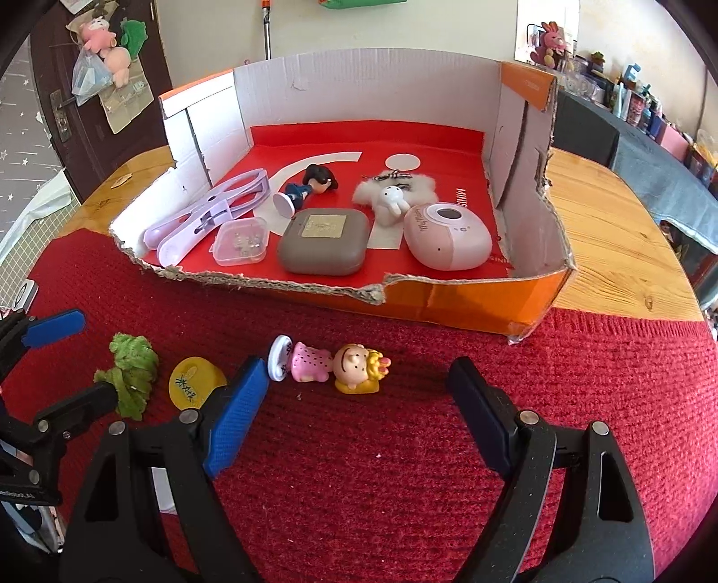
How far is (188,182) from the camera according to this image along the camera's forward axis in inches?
8.26

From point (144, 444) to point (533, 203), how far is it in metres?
0.200

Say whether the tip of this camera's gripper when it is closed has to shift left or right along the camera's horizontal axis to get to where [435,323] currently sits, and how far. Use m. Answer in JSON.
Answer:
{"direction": "right", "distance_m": 0.038}

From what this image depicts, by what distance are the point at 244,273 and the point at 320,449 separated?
0.104 metres

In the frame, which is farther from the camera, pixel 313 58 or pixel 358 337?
pixel 313 58

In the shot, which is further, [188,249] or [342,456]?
[188,249]

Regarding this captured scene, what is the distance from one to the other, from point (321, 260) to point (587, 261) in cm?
19.7

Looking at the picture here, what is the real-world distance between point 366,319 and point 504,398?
0.254ft

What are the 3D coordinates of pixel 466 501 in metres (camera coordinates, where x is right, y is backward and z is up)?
(0.044, -0.080, -0.086)

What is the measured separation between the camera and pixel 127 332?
0.139 m

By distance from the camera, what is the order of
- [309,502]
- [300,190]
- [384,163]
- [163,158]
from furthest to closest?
1. [163,158]
2. [384,163]
3. [300,190]
4. [309,502]

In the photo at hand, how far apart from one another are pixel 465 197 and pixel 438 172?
0.042 meters

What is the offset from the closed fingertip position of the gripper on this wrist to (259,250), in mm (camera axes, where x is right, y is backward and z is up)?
(-58, -24, 58)

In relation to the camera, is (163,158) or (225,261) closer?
(225,261)

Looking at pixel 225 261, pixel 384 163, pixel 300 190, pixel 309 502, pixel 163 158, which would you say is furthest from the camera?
pixel 163 158

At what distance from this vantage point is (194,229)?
16.4cm

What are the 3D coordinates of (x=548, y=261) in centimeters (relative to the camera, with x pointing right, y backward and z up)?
(8.4, -10.0, 1.1)

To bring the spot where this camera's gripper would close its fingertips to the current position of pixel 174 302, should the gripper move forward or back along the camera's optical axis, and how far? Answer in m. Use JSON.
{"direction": "forward", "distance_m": 0.023}

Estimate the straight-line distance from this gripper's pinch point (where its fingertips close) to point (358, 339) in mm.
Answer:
12

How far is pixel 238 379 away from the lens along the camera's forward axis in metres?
0.092

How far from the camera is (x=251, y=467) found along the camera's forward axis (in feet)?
0.309

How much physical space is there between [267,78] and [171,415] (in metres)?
0.306

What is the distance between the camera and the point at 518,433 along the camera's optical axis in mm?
63

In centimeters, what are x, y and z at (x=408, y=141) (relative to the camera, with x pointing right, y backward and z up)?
(5.1, -24.7, 14.5)

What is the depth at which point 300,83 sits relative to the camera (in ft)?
0.729

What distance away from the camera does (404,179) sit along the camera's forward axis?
19.4 cm

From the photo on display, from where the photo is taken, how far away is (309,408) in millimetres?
111
